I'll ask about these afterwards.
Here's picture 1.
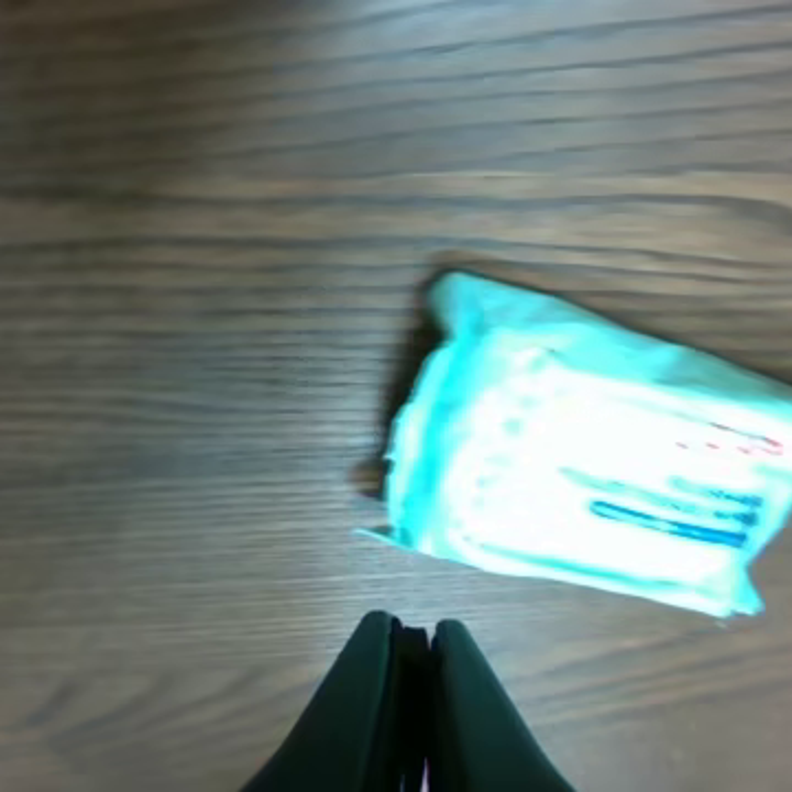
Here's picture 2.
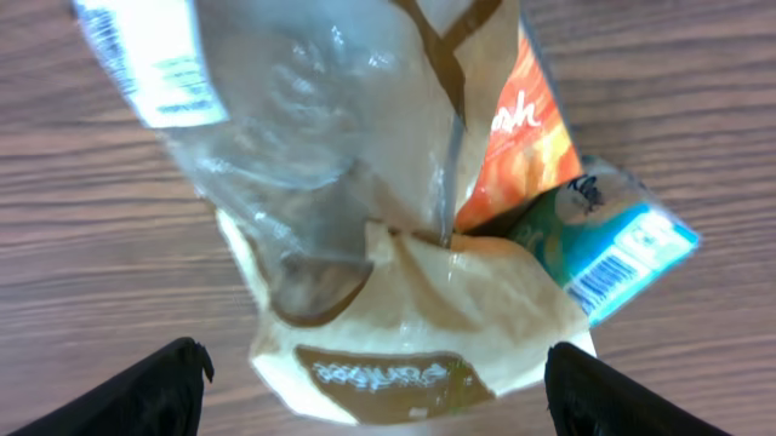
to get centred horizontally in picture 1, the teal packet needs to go left.
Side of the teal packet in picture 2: right.
